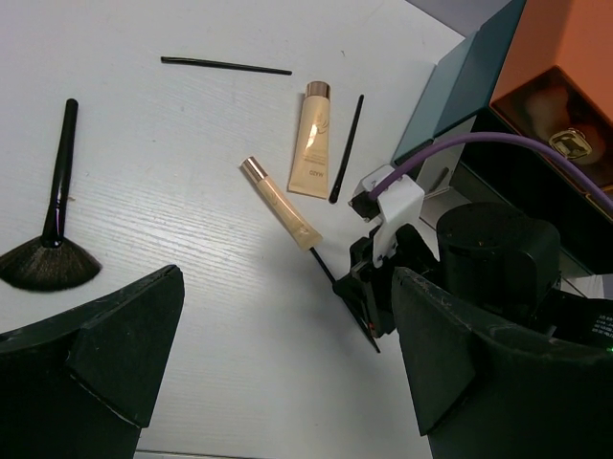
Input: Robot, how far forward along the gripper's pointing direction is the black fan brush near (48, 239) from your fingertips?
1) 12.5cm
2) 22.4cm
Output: 1
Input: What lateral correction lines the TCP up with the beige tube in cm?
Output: 1.8cm to the right
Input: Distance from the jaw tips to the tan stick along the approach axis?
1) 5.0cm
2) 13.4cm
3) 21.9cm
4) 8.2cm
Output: 3
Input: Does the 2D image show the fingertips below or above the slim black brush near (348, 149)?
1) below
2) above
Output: 1
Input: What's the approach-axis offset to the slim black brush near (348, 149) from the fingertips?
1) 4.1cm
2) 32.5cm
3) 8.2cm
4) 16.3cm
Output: 2
